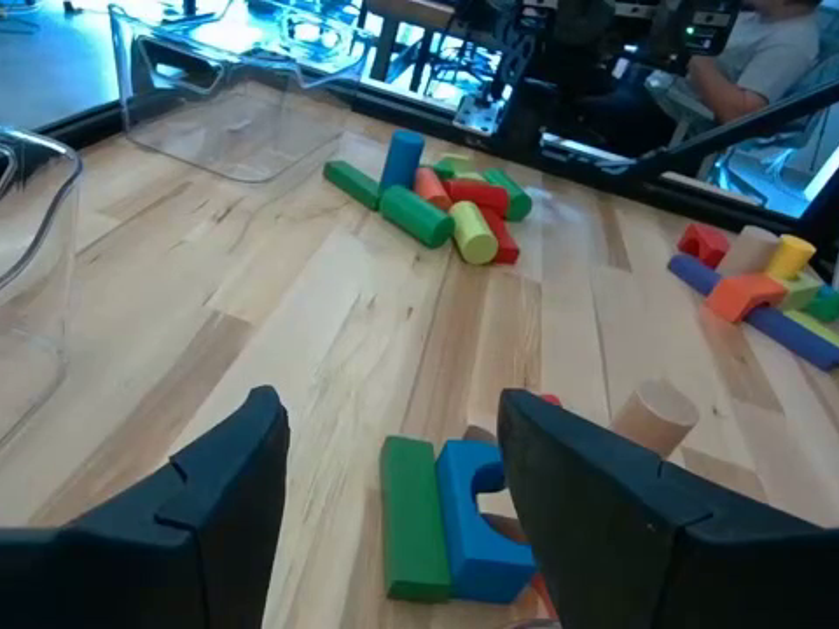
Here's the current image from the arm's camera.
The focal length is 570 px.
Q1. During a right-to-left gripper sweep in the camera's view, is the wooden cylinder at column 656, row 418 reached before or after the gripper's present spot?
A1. Before.

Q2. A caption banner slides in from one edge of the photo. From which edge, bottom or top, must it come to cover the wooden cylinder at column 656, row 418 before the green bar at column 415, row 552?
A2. Top.

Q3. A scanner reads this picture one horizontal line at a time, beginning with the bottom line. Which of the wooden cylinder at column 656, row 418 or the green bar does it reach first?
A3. The green bar.

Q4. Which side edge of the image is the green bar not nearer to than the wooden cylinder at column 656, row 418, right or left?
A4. Right.

